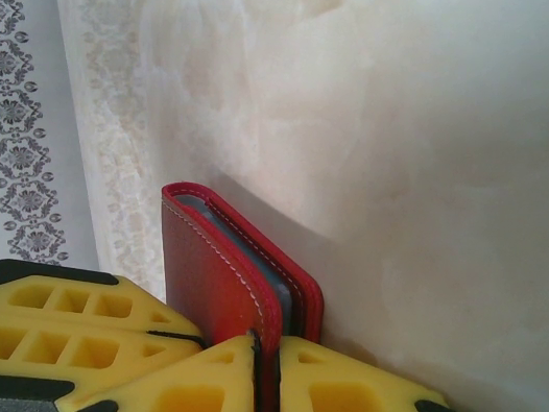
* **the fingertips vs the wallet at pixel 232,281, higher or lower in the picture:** lower
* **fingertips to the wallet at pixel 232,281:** 0.9 centimeters left, 1.3 centimeters up, 1.2 centimeters forward
